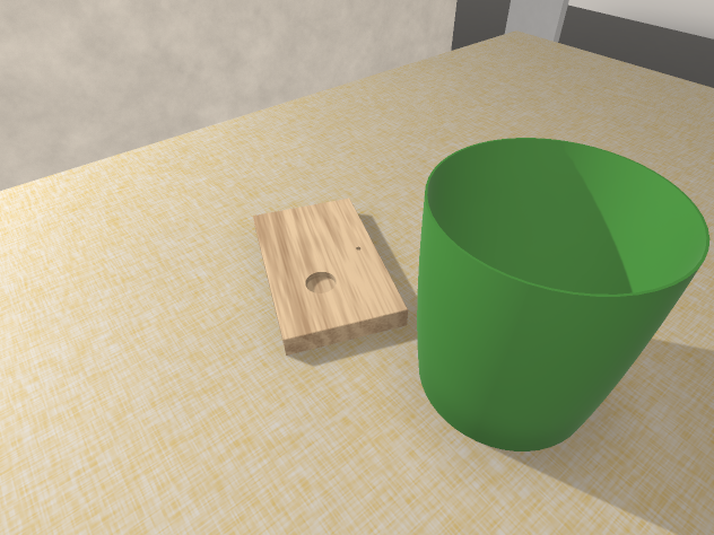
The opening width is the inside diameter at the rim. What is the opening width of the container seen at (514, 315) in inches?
5.3 inches.
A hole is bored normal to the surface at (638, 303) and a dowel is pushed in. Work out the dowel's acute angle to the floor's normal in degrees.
90 deg.
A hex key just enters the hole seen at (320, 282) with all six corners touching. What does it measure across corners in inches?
1.0 inches.
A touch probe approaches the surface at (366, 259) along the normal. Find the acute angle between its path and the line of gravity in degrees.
0 deg.
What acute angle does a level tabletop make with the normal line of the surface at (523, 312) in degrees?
0 deg.
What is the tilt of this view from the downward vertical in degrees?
47 deg.
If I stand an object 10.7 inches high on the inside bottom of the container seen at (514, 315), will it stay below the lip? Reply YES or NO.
NO.
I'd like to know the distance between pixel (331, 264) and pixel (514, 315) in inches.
8.5 inches.
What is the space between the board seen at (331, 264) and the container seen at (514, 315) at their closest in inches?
0.7 inches.
